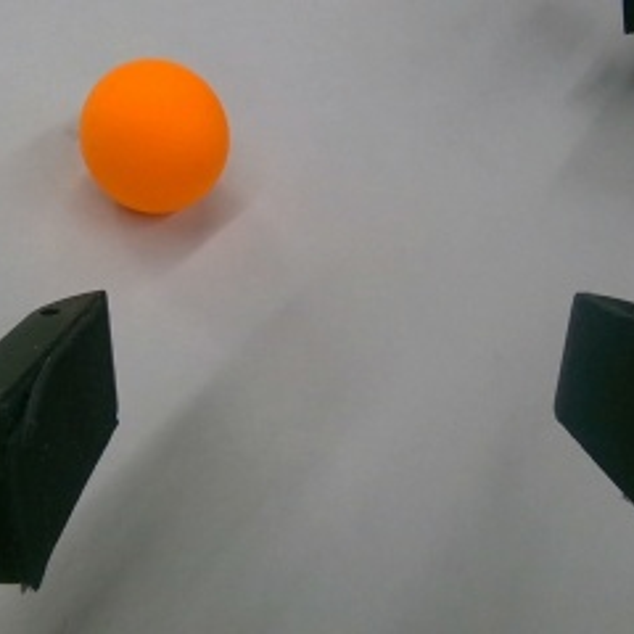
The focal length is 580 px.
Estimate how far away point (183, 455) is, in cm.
13.9
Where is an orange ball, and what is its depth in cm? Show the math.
Location: (154, 130)
Edges: (99, 82), (208, 190)
Size in the image = √((208 - 99)² + (190 - 82)²) = 153 px
True size ≈ 3.8 cm
Depth = focal length × true size / size in the image = 580 × 3.8 / 153 = 14.4 cm
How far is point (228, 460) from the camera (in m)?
0.14
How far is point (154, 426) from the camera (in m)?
0.14
